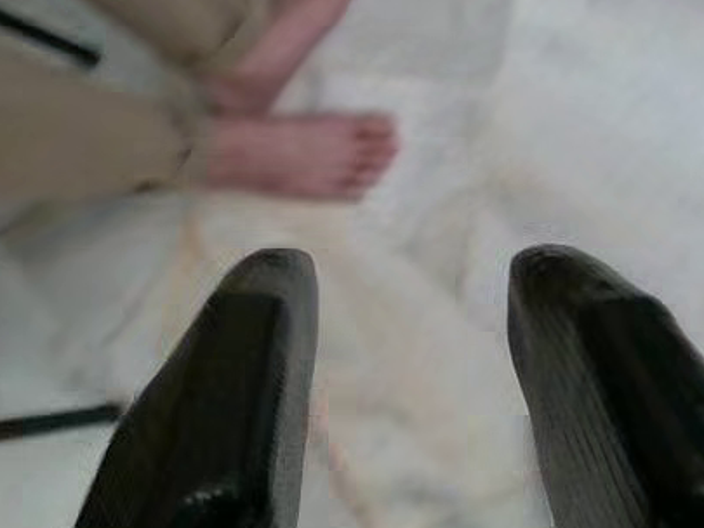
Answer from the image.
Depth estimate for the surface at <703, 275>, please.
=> Close to 64.1 cm.
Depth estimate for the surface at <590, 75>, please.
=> Close to 68.7 cm.
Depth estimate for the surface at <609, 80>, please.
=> Close to 68.2 cm.
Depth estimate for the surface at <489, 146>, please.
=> Close to 70.2 cm.
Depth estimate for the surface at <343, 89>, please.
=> Close to 75.2 cm.
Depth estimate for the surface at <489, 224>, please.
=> Close to 69.3 cm.
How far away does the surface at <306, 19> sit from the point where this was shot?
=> I'd say 74.5 cm.
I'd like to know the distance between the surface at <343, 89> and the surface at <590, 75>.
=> Roughly 25.4 cm.
